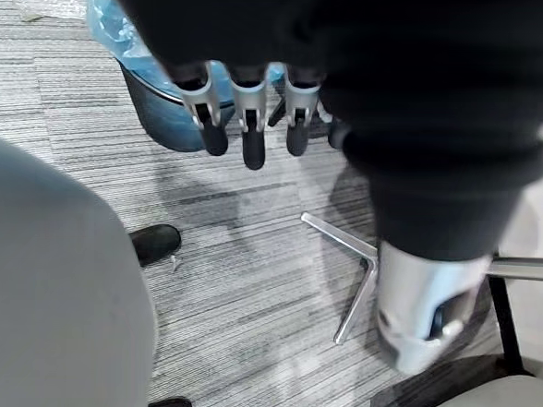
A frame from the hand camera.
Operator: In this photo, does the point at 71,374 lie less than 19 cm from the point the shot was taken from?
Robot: yes
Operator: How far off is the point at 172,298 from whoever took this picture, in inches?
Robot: 21.2 in
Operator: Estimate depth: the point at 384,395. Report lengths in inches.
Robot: 26.9 in
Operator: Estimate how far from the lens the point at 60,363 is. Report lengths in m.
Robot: 0.132 m
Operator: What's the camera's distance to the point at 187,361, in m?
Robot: 0.533 m
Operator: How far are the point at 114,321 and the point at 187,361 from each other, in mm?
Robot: 433 mm
